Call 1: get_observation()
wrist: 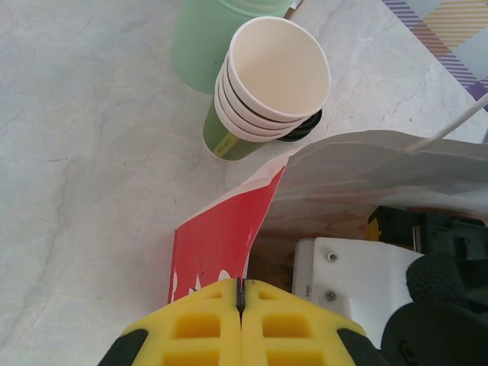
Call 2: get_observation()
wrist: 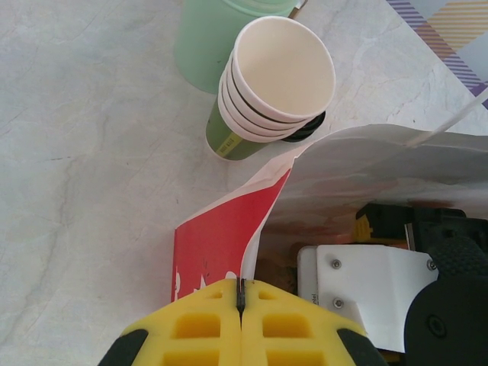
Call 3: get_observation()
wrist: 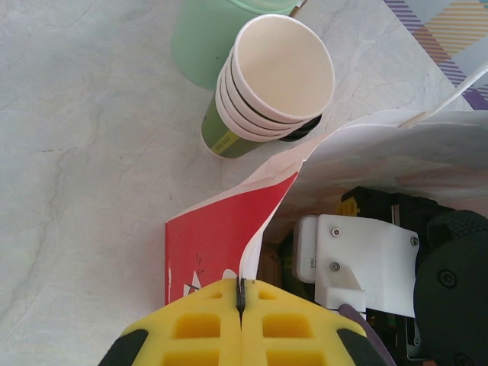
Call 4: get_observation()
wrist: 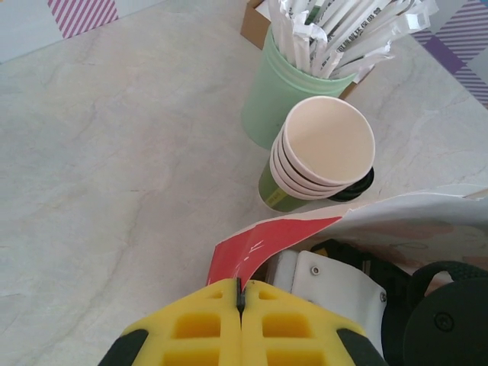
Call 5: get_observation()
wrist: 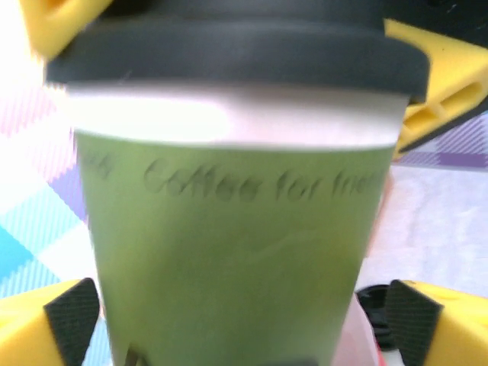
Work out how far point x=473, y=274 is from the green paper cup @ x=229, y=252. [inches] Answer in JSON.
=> {"value_in": 19.3}
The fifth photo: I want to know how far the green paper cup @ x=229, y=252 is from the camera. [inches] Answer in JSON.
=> {"value_in": 2.2}
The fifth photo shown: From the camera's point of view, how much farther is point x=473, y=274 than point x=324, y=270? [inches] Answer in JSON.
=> {"value_in": 13.6}
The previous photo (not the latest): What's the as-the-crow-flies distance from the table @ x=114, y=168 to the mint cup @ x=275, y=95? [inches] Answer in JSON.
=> {"value_in": 8.7}
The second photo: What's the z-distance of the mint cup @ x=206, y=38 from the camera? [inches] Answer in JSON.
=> {"value_in": 11.8}
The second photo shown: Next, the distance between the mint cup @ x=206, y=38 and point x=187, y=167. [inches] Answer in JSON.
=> {"value_in": 5.5}
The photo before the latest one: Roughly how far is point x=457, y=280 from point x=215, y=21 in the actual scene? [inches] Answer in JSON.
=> {"value_in": 20.2}
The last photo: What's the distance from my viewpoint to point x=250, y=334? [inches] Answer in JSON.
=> {"value_in": 2.5}
